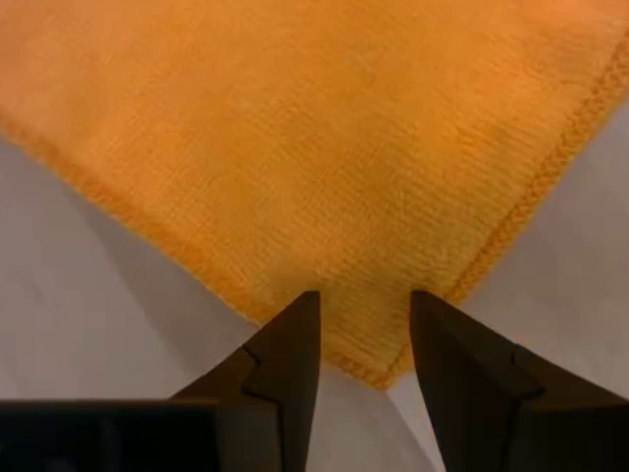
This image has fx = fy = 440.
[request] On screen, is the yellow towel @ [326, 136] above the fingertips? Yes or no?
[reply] Yes
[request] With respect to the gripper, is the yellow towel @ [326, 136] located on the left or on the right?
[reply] Left
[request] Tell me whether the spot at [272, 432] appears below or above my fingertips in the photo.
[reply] Below
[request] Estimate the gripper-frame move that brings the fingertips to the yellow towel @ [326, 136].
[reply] 12 mm to the left / 40 mm up / 18 mm forward
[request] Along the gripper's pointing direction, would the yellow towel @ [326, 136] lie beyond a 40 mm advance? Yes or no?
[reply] No
